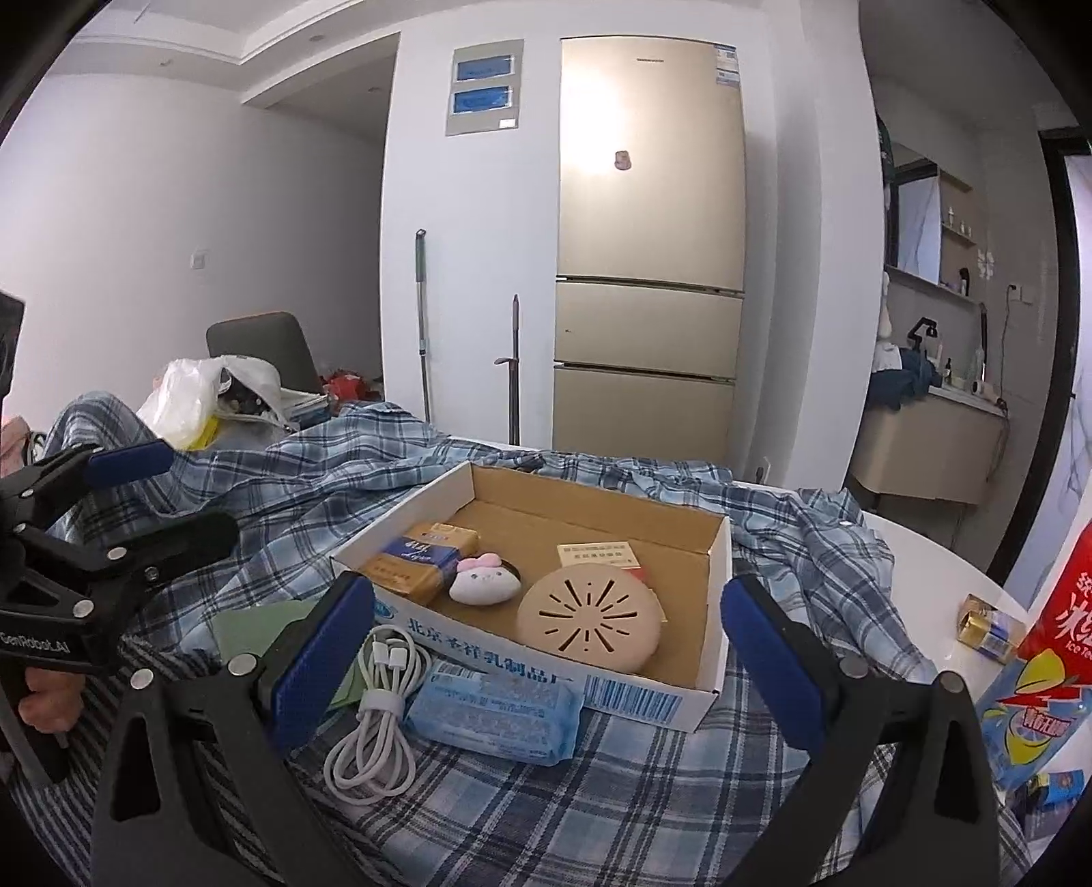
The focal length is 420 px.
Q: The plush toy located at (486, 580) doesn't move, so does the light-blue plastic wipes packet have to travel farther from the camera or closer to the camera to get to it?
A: farther
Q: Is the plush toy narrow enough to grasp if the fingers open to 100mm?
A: yes
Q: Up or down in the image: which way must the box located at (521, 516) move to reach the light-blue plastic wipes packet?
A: down
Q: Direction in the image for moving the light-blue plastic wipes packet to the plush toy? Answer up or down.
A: up
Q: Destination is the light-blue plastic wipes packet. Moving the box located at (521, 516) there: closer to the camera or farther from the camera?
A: closer
